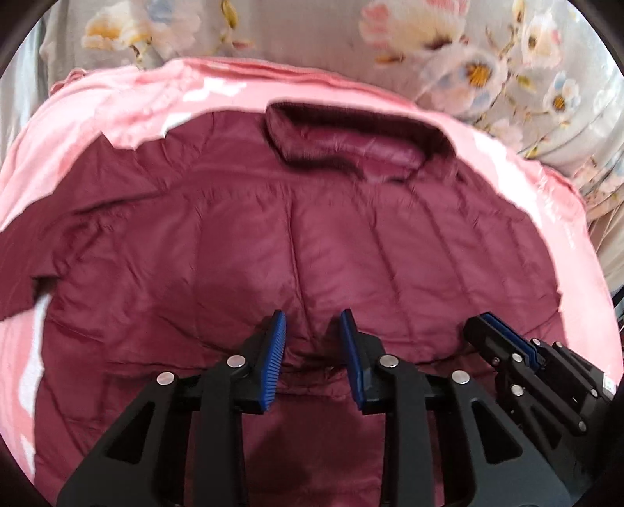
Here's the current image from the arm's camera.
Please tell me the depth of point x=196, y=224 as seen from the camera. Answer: 17 centimeters
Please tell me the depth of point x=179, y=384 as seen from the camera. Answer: 6 centimeters
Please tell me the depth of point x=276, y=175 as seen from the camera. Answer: 21 centimeters
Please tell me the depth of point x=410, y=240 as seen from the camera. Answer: 17 centimeters
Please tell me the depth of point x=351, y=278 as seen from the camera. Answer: 15 centimeters
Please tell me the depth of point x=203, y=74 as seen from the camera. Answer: 32 centimeters
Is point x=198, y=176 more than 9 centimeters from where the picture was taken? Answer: yes
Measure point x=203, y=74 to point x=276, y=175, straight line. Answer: 33 centimeters
